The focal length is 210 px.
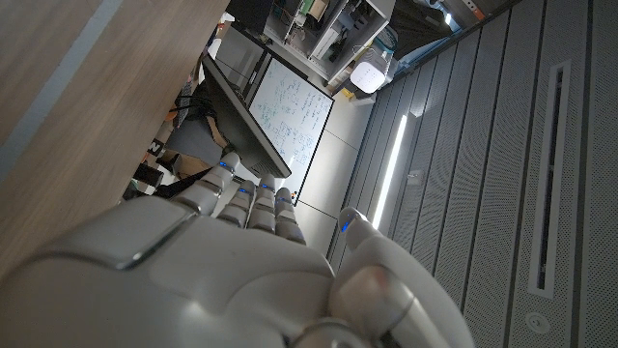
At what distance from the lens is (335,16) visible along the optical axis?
1871mm

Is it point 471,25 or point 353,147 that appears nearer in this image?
point 471,25

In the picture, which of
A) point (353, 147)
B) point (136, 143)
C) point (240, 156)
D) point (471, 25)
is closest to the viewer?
point (136, 143)

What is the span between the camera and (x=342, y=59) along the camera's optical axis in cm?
226.9

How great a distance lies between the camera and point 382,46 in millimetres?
2026

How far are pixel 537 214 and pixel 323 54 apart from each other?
2.154 meters

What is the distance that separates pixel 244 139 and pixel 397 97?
2.383 metres

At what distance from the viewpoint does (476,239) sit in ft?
4.148

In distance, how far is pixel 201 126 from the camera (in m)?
1.559

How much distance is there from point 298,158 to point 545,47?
6.160 ft

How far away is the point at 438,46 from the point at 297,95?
150.9 centimetres

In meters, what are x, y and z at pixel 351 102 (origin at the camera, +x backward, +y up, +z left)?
(-2.767, 0.911, -0.597)

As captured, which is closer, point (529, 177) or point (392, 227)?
point (529, 177)

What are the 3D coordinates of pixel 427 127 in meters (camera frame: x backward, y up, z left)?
(-1.950, 0.438, -1.116)

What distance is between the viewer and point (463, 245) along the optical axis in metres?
1.315

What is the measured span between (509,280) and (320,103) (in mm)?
1959

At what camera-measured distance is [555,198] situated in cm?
104.8

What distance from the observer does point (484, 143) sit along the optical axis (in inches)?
56.76

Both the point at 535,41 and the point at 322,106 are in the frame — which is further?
the point at 322,106

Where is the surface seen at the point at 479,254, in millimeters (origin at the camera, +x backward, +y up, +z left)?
(-1221, -398, -997)

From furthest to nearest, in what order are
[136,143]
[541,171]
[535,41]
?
[535,41]
[541,171]
[136,143]

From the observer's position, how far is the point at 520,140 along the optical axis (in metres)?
1.263

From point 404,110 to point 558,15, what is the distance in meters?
1.138
